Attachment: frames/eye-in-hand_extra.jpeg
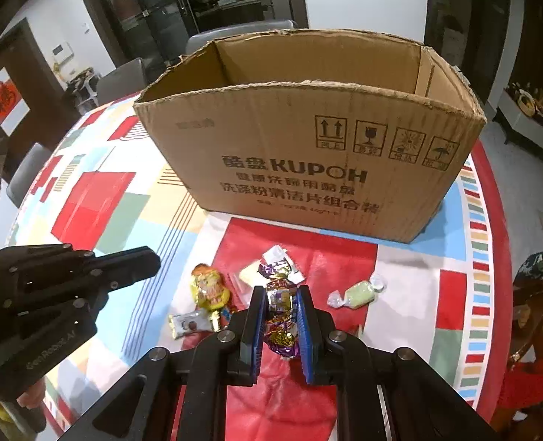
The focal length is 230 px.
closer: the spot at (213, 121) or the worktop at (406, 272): the spot at (213, 121)
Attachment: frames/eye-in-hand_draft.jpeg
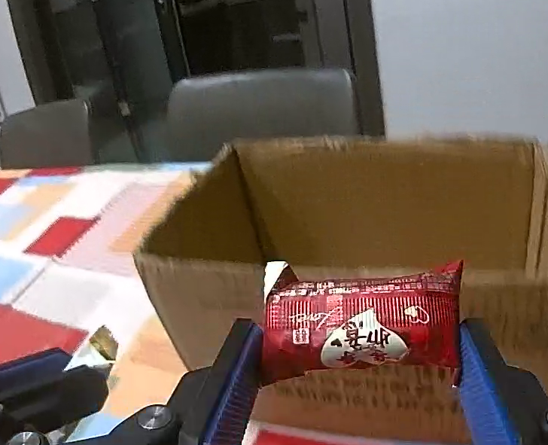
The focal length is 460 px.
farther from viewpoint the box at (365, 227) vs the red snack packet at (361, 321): the box
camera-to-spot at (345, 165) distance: 33.1 centimeters
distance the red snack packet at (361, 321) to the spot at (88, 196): 70.5 centimeters
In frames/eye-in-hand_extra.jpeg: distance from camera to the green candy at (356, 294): 17.6 centimeters
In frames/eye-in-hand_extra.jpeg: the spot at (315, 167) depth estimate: 14.3 centimeters
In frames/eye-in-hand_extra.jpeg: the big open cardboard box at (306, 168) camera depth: 14.8 centimeters
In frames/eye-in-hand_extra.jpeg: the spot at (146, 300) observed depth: 21.9 centimeters
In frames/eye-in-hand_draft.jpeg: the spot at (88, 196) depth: 72.6 centimeters
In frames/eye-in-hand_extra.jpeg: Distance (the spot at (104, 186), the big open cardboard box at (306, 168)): 39.8 centimeters
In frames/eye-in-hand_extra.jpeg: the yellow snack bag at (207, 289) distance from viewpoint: 19.6 centimeters
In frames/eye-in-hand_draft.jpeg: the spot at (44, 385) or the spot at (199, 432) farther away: the spot at (44, 385)
